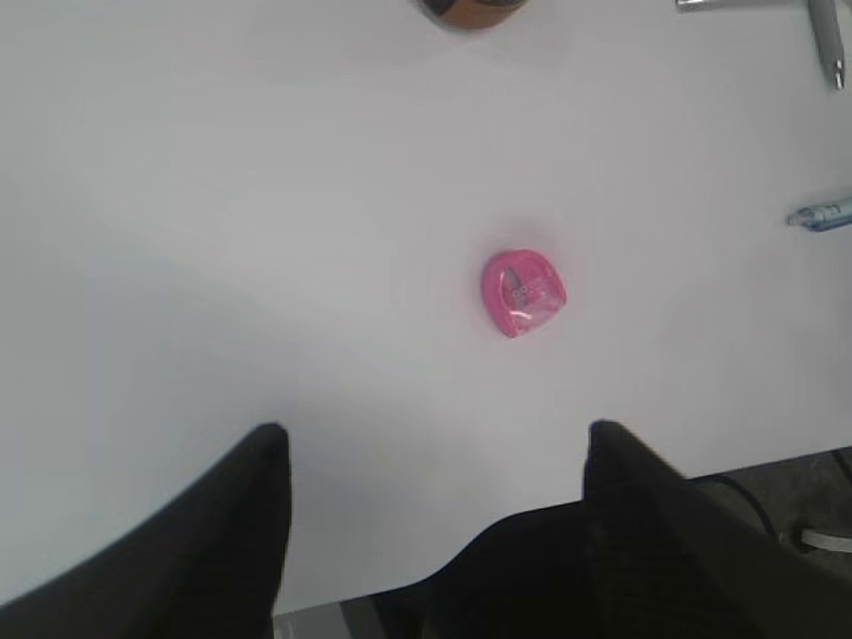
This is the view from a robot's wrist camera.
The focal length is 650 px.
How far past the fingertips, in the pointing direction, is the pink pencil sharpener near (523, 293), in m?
About 0.197 metres, forward only.
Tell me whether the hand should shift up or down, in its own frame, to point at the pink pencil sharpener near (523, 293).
The gripper should go down.
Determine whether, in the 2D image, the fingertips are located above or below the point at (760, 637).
The fingertips appear above the point at (760, 637) in the 2D image.
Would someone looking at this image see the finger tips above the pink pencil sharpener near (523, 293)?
No.
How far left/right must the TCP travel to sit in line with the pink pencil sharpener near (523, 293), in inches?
About 1.7 inches to the right.
